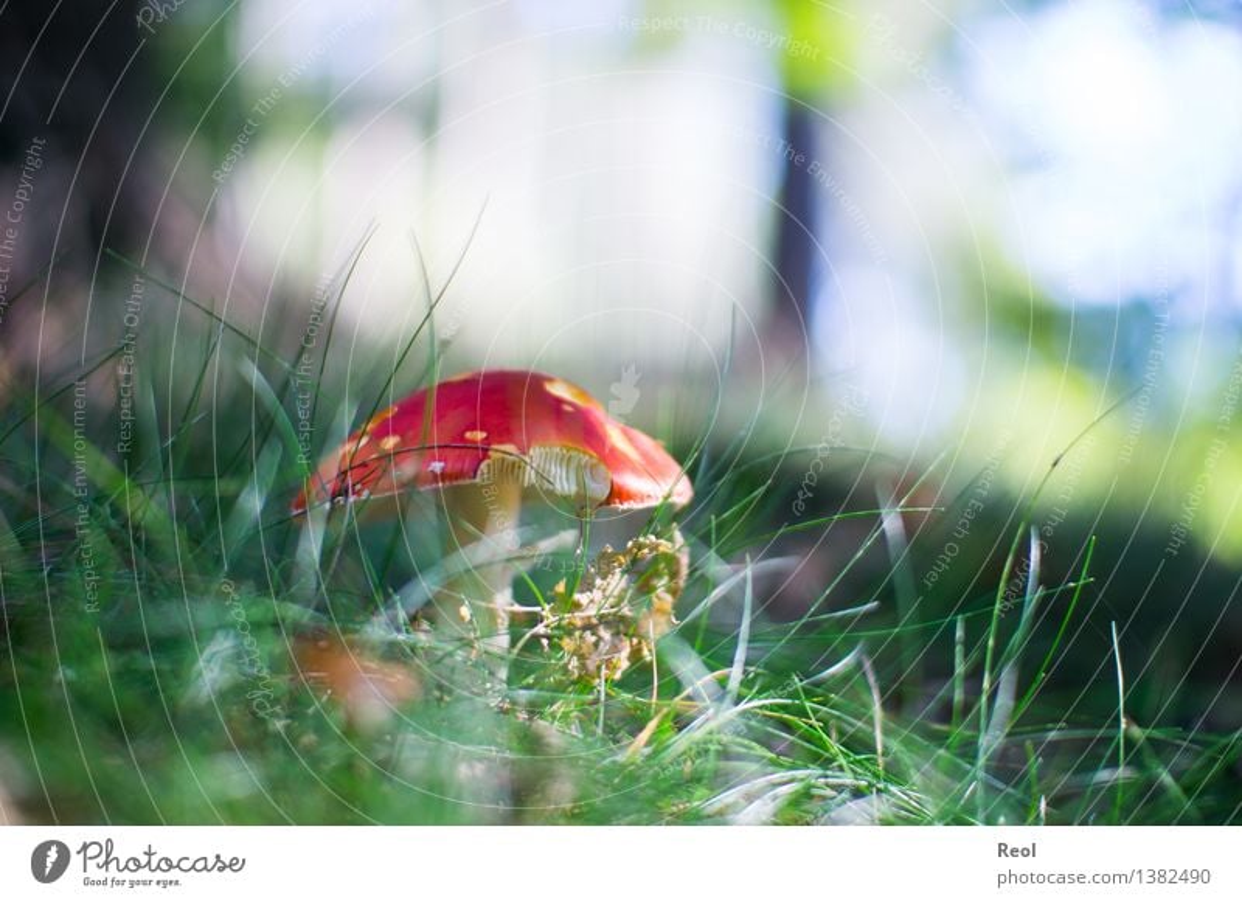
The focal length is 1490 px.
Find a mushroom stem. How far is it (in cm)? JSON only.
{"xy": [482, 570], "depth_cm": 43.5}
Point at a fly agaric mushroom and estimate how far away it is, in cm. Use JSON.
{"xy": [499, 472], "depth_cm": 42.4}
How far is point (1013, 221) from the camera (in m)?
0.48
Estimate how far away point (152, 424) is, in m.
0.42
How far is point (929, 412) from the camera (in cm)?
48.5
